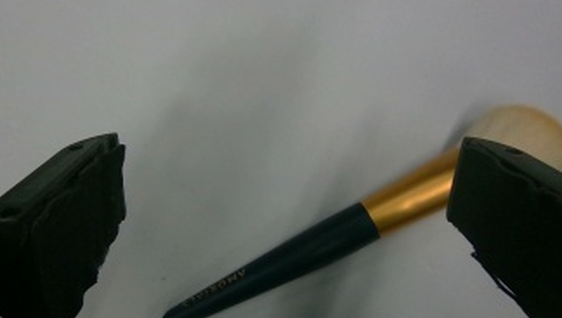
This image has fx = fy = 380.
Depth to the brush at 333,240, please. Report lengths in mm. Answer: approx. 151mm
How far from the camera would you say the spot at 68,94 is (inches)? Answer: approx. 7.4in
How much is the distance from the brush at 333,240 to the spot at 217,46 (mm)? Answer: approx. 109mm
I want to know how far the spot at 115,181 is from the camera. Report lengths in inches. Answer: approx. 3.5in
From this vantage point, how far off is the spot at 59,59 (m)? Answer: approx. 0.191m
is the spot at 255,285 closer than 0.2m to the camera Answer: yes
